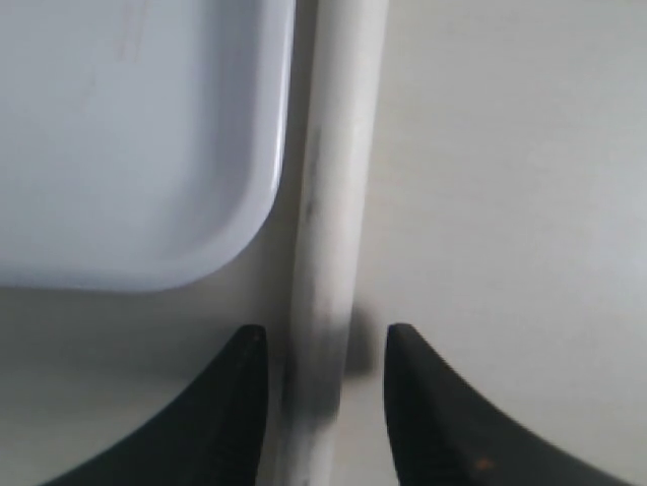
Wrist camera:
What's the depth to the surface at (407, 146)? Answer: The camera is 114mm from the surface at (407, 146).
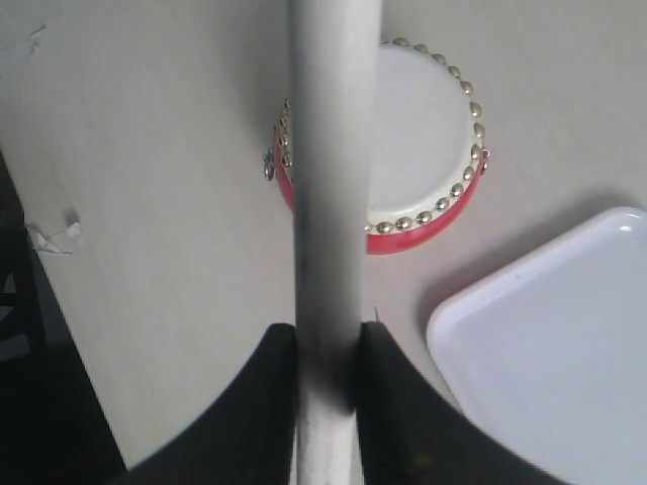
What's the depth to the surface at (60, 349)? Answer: The camera is 390mm from the surface at (60, 349).
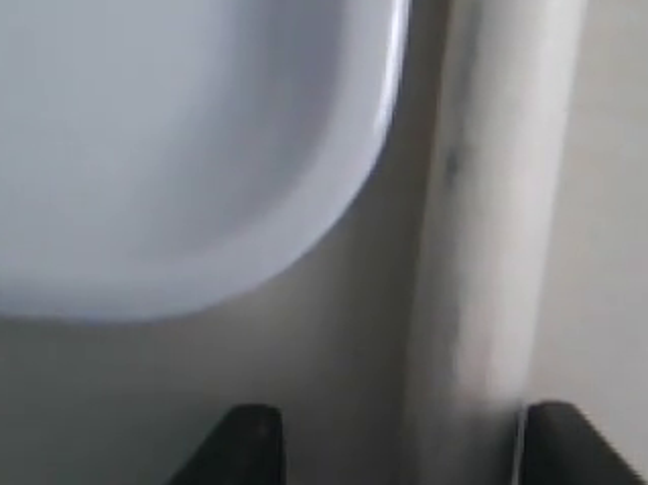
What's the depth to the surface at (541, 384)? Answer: The camera is 122mm from the surface at (541, 384).
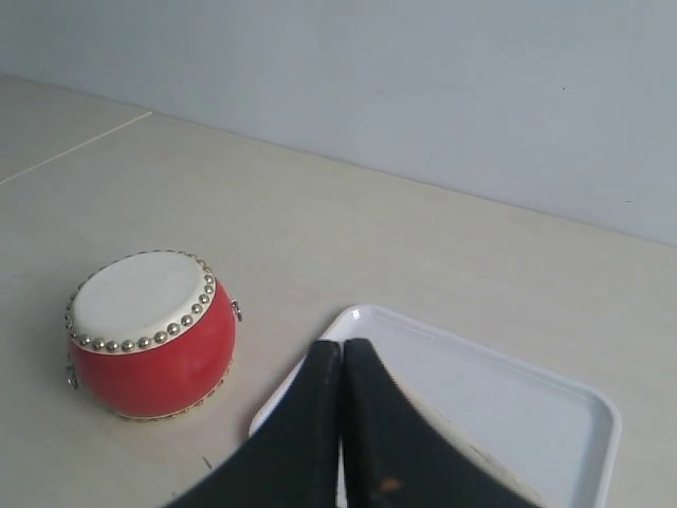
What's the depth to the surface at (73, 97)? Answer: The camera is 1094mm from the surface at (73, 97).
